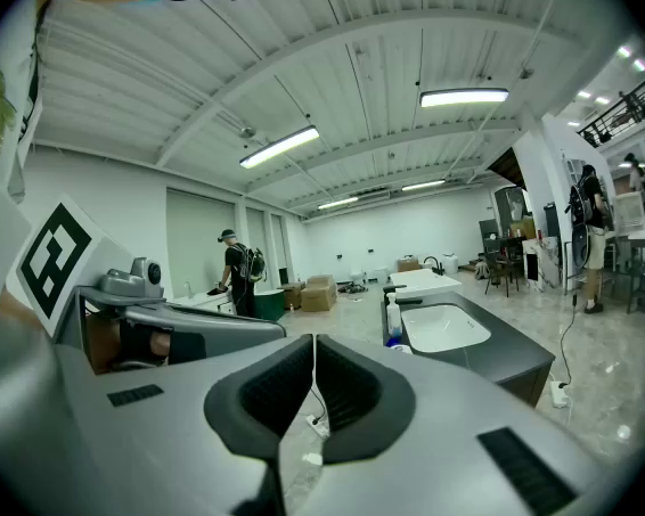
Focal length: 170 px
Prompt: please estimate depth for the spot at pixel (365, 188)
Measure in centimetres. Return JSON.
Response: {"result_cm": 417.5}

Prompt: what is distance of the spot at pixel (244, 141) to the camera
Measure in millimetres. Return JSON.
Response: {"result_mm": 2083}

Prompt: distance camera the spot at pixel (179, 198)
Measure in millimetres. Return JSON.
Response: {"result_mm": 2336}

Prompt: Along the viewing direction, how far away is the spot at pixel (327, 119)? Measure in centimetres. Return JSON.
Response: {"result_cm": 199.6}

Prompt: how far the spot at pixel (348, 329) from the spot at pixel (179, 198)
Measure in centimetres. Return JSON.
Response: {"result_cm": 353.9}

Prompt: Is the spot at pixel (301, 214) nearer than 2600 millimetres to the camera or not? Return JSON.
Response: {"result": false}

